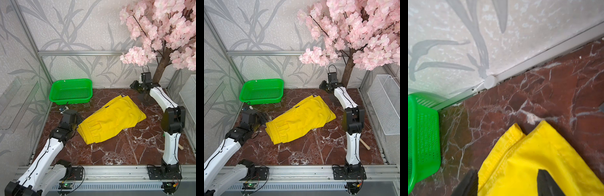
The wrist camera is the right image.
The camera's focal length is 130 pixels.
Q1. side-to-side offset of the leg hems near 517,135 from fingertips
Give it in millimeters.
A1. 20 to the right

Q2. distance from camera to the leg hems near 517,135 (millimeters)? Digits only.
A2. 277

